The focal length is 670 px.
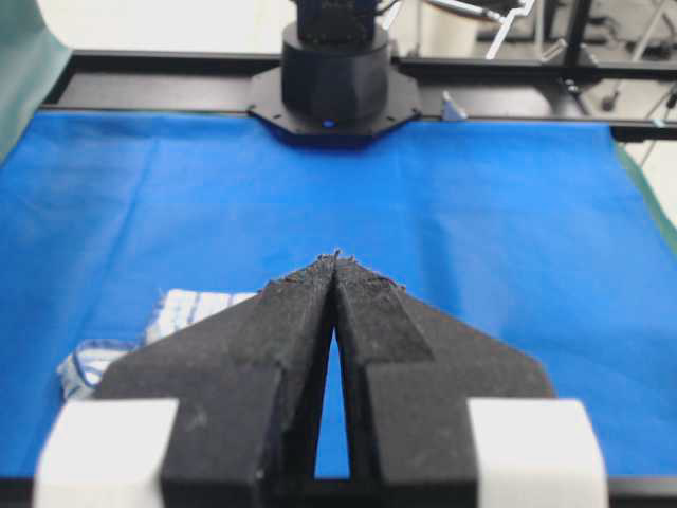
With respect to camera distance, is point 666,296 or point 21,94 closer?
point 666,296

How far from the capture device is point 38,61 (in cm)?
79.1

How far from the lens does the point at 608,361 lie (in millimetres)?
94

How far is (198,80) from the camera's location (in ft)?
2.941

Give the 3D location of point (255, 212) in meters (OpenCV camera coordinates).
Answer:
(-0.068, -0.035, 0.640)

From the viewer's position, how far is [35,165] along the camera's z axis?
703 mm

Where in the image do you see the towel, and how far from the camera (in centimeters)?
(181, 311), 15.0 centimeters

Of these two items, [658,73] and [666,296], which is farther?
[658,73]

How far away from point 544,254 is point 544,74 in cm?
40.5

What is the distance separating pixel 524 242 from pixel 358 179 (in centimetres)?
18.1

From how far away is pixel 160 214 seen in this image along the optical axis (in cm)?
63.3

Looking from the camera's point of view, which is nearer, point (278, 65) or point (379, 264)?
point (379, 264)

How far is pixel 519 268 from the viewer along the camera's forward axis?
572 mm

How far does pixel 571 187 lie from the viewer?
0.685m

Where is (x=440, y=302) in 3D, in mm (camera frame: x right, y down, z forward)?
(90, 42, 535)

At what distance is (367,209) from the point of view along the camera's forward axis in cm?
64.7

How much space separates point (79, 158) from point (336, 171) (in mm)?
275

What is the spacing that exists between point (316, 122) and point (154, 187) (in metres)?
0.199
